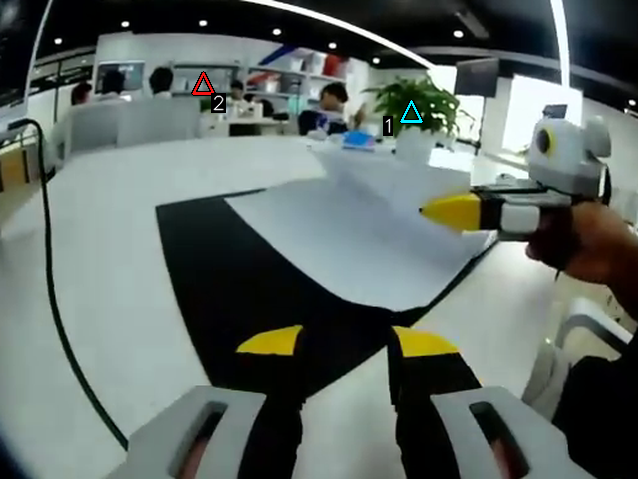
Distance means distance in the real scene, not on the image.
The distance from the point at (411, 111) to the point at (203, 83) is 188.7 in.
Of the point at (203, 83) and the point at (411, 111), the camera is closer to the point at (411, 111).
